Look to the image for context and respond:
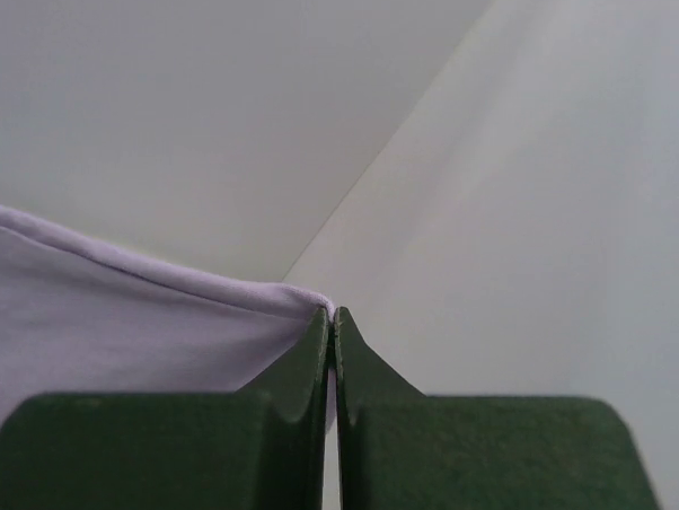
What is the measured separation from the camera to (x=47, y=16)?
1.808 feet

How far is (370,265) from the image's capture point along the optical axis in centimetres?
62.2

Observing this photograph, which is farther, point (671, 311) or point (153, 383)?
point (671, 311)

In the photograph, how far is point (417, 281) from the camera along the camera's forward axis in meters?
0.510

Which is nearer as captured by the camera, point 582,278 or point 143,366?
point 143,366

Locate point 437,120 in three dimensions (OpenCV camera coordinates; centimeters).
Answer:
(13.1, -18.1, 59.8)

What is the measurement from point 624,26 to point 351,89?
0.352m

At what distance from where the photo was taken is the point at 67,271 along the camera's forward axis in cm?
25.4

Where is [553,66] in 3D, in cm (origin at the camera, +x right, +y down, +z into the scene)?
(21.1, -18.6, 43.6)

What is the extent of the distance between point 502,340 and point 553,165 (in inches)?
6.35

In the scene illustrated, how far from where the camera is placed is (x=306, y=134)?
0.690 m

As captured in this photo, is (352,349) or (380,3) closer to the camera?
(352,349)

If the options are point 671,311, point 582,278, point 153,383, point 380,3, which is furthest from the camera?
point 380,3

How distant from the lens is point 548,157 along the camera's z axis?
15.81 inches

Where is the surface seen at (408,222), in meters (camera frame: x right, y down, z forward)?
(0.089, -0.041, 0.571)

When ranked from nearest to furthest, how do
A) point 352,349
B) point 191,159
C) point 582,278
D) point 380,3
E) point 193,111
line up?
point 352,349
point 582,278
point 380,3
point 193,111
point 191,159

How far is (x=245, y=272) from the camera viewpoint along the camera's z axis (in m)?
0.904

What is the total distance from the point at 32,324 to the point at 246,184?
521 mm

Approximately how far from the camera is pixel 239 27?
0.575 m

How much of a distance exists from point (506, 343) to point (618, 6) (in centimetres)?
31.2

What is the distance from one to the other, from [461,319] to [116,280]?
1.002 ft

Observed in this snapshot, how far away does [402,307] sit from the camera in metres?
0.519

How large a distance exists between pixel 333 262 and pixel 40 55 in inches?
19.71
